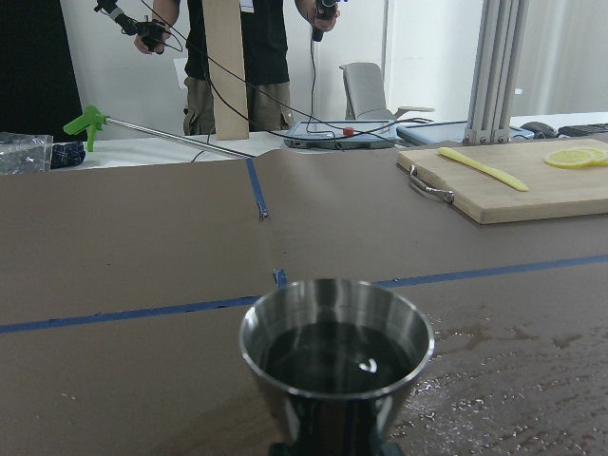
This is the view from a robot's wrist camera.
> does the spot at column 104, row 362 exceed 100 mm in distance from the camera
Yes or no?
Yes
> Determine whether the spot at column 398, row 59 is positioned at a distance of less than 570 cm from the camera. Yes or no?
Yes
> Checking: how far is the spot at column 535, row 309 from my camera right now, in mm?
About 316 mm
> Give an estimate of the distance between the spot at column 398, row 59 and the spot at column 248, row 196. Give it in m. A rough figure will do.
About 2.33 m
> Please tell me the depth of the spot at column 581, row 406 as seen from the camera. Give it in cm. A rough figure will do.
About 24 cm
